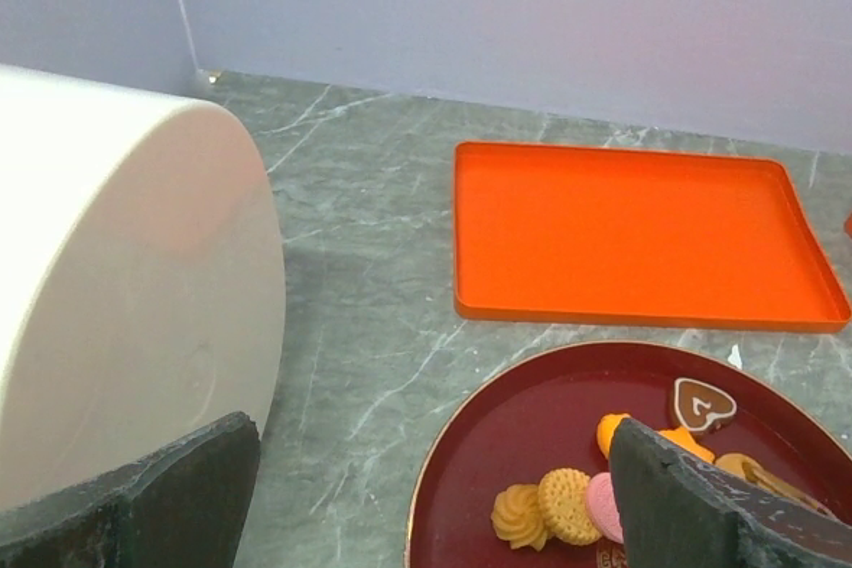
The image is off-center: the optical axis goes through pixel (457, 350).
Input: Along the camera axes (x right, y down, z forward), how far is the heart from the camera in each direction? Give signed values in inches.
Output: (6.8, 1.5, 17.1)
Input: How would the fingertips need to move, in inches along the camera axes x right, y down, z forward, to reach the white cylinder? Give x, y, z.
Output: (-4.2, -1.7, 1.2)
